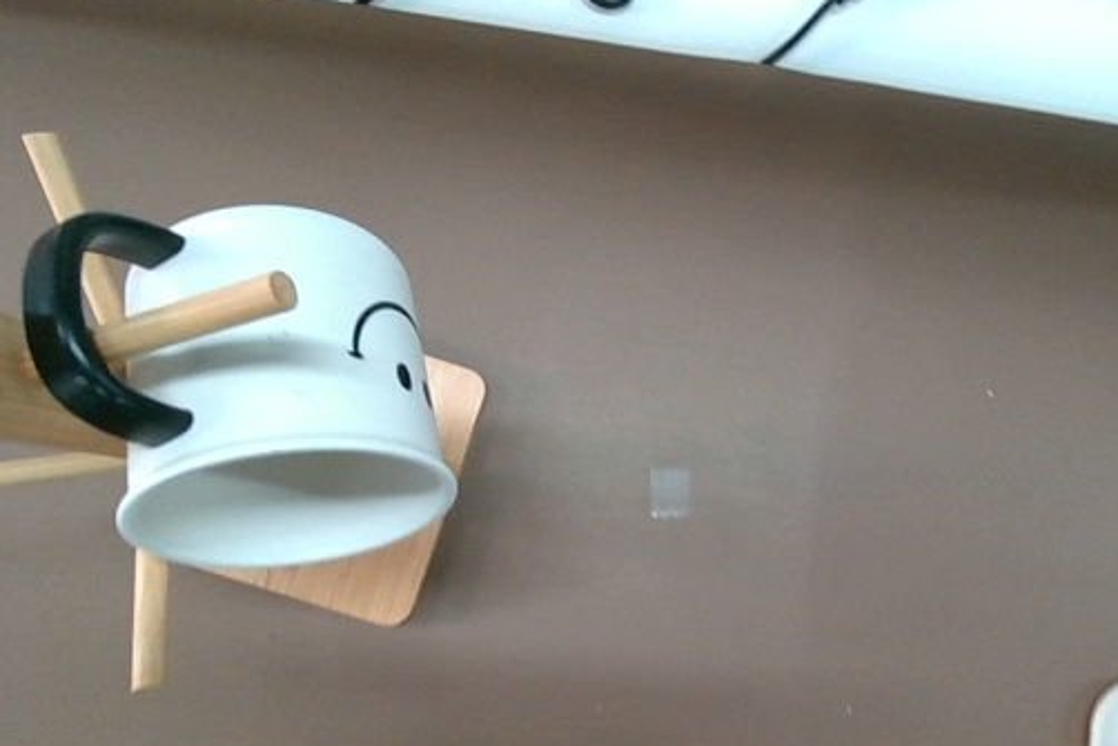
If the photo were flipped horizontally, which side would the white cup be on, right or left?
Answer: Right
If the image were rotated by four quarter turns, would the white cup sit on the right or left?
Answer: Left
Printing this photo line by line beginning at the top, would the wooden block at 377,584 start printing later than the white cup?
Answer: Yes
